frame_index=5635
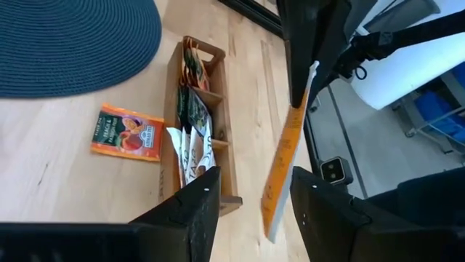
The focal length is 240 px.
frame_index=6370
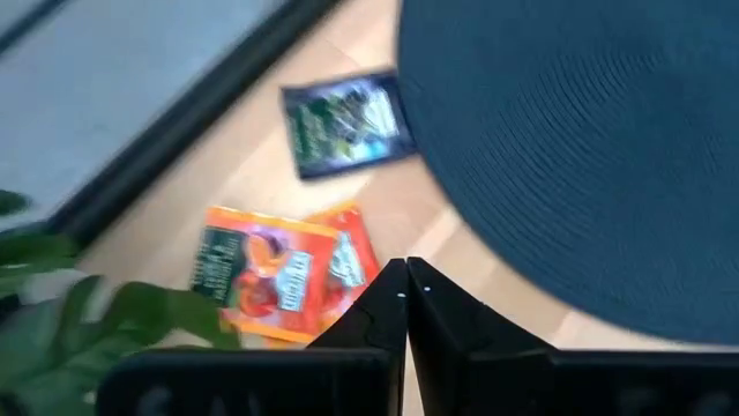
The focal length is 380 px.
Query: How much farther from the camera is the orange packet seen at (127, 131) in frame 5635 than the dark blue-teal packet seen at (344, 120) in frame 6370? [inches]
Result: 1.9
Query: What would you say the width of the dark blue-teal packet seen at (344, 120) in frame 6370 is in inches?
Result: 2.9
